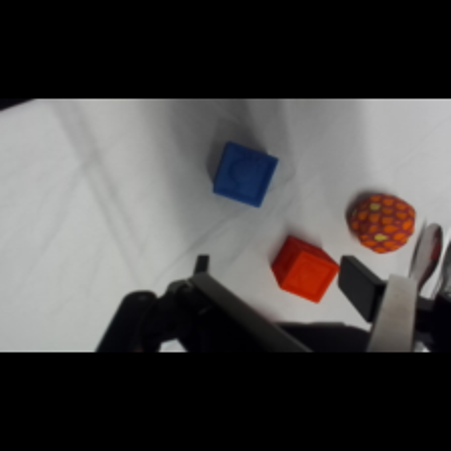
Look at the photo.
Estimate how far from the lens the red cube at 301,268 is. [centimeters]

Approximately 29.4 centimeters.

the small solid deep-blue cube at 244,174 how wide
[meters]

I'd say 0.054 meters.

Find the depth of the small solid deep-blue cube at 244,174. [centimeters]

26.0 centimeters from the camera.

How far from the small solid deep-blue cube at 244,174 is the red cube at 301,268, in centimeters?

About 13.3 centimeters, straight-line.

